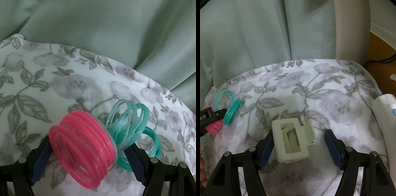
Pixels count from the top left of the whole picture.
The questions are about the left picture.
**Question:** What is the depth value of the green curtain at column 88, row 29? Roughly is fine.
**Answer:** approx. 18cm

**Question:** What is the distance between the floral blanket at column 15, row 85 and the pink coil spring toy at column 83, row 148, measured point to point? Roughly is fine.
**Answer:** approx. 14cm

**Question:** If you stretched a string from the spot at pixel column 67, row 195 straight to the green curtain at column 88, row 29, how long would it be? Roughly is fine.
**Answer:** approx. 25cm

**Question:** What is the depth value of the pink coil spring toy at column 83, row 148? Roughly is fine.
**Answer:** approx. 7cm

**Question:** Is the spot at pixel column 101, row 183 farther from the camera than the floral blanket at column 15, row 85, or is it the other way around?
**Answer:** the floral blanket at column 15, row 85

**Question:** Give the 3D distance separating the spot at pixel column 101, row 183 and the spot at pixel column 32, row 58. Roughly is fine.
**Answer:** approx. 23cm

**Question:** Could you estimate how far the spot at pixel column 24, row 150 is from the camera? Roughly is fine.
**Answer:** approx. 9cm

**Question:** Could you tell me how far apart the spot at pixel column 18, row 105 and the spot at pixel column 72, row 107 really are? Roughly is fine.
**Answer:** approx. 7cm

